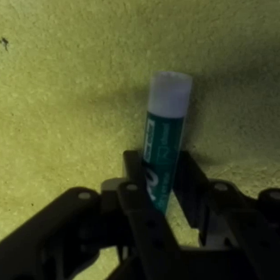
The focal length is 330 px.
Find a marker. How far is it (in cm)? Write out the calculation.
Pixel: (167, 135)
Edges: (144, 139), (181, 145)
Size in pixels = sqrt((181 - 144)^2 + (145 - 139)^2) = 37 px
Real size: about 1.8 cm
Distance = focal length * real size / size in pixels = 330 * 1.8 / 37 = 16.1 cm
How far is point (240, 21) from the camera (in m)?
0.15
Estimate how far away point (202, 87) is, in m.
0.16
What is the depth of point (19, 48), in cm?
18.6
